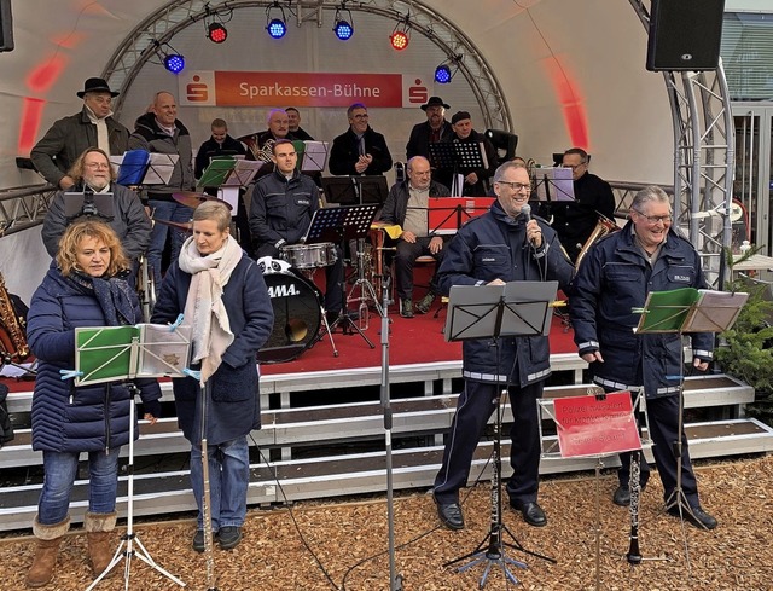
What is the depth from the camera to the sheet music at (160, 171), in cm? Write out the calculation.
Edge pixels: (142, 183), (178, 155)
Physical span across the line of sight ≈ 40.4 cm
Span in pixels = √((178 - 142)² + (183 - 155)²) = 46 px
Focal length ≈ 770 px
Distance from the camera = focal length × physical span / span in pixels = 770 × 40.4 / 46 = 676.3 cm
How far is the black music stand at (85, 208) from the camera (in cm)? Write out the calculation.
Edge pixels: (63, 207), (114, 206)
Physical span across the line of sight ≈ 36.8 cm
Span in pixels = √((114 - 63)² + (207 - 206)²) = 51 px
Distance from the camera = focal length × physical span / span in pixels = 770 × 36.8 / 51 = 555.6 cm
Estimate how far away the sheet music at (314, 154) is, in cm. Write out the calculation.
Edge pixels: (314, 140), (314, 171)
Physical span across the line of sight ≈ 32.5 cm
Span in pixels = 171 - 140 = 31 px
Distance from the camera = focal length × physical span / span in pixels = 770 × 32.5 / 31 = 807.3 cm
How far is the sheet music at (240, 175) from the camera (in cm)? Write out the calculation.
Edge pixels: (222, 185), (263, 162)
Physical span across the line of sight ≈ 43.5 cm
Span in pixels = √((263 - 222)² + (185 - 162)²) = 47 px
Distance from the camera = focal length × physical span / span in pixels = 770 × 43.5 / 47 = 712.7 cm
